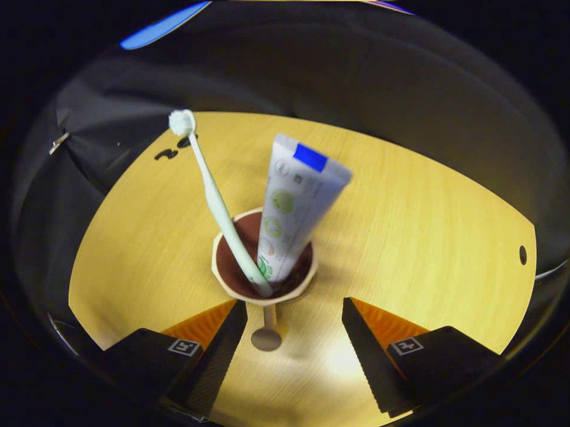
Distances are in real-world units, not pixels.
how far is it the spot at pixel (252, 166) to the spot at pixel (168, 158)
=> It comes to 0.215 meters.
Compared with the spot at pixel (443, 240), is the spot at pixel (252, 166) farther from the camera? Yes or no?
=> Yes.
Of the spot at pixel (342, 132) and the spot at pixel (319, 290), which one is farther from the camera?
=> The more distant is the spot at pixel (342, 132).
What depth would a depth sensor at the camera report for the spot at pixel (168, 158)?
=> The camera is 0.351 meters from the spot at pixel (168, 158).
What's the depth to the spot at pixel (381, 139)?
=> That's 0.326 meters.
